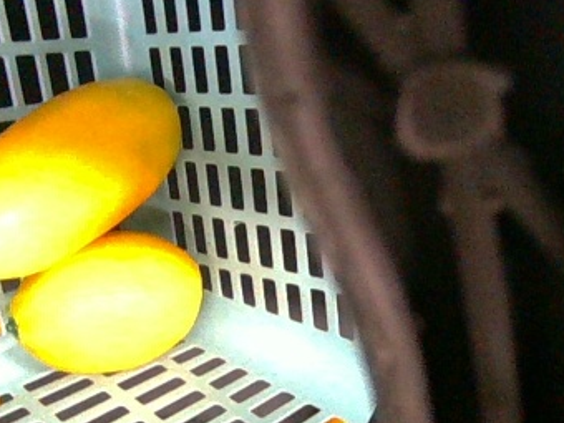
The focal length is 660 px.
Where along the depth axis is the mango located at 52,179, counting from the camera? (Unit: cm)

That's 21.6 cm.

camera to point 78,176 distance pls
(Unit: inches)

Somewhere near 8.7 in.

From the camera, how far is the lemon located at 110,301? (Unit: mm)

220 mm or so.

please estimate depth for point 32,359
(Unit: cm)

About 21.9 cm.

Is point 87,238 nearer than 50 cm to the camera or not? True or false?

true

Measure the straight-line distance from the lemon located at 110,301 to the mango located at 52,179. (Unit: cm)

Roughly 4.2 cm.

